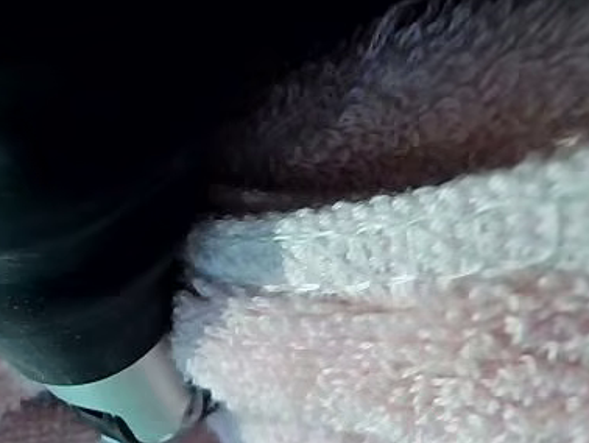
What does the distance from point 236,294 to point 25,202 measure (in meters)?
0.028

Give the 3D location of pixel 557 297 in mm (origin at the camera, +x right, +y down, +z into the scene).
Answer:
(34, 10, 59)

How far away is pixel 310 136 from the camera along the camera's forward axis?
0.214 ft

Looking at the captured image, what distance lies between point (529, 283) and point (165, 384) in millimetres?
57

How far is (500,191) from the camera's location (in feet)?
0.197

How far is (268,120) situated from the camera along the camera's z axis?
0.223 ft

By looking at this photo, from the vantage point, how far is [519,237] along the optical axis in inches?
2.37

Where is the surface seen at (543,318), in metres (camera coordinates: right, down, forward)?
(0.033, 0.013, 0.060)

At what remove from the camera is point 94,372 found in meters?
0.066

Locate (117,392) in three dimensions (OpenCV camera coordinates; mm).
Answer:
(-27, 26, 70)

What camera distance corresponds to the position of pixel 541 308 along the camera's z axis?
0.060 m

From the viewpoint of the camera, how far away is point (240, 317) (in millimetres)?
65

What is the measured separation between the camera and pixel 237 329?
6.5 centimetres

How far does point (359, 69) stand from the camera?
0.063 m
